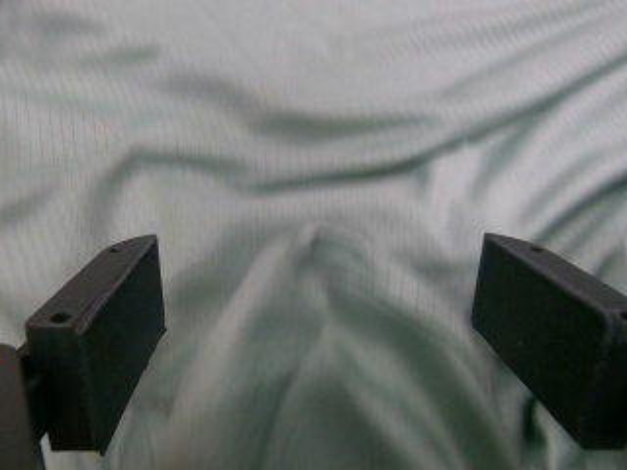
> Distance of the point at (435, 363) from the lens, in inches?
4 in
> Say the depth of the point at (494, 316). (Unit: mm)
94 mm
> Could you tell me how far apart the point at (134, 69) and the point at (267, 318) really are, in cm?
11 cm
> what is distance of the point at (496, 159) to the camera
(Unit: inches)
6 in
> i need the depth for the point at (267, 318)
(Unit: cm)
10 cm
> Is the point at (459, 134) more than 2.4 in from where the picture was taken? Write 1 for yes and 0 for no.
1
